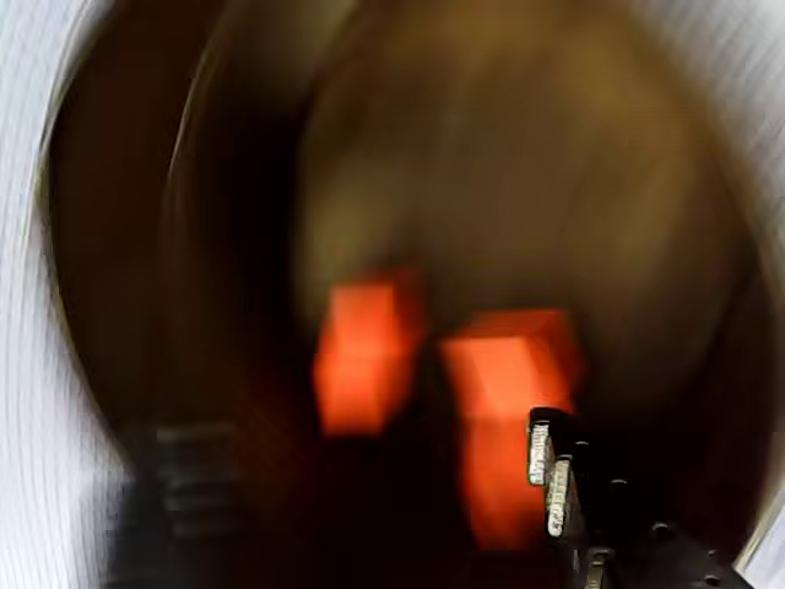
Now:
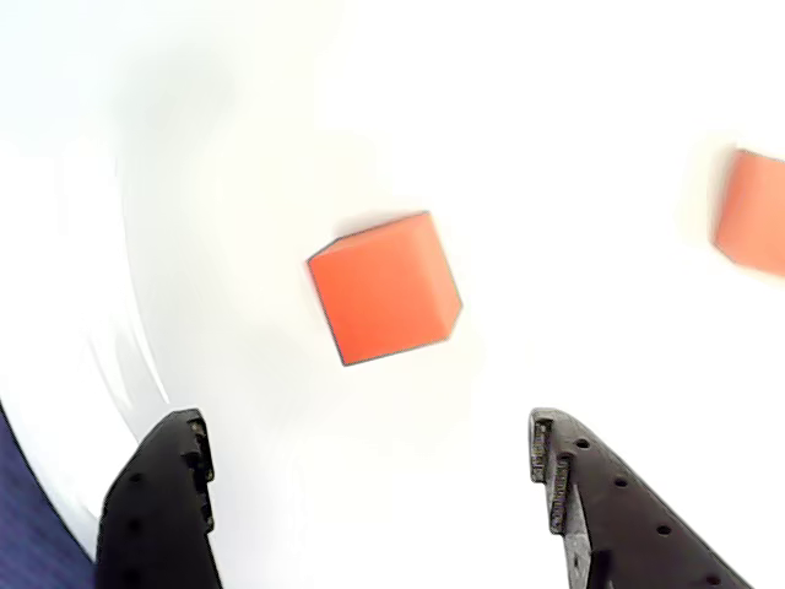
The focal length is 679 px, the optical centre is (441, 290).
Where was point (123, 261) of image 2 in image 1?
out of view
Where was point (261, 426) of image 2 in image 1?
out of view
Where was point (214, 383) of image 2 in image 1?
out of view
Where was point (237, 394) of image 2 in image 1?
out of view
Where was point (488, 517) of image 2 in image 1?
out of view
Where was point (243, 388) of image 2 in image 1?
out of view
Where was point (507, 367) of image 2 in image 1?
out of view
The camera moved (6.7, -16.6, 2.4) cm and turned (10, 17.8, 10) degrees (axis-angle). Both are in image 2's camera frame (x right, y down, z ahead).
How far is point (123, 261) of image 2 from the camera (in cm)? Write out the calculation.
Same point in image 1: out of view, so can't triangulate
Depth ≈ 14.1 cm
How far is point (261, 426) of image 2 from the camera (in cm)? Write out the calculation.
Same point in image 1: out of view, so can't triangulate
Depth ≈ 14.4 cm
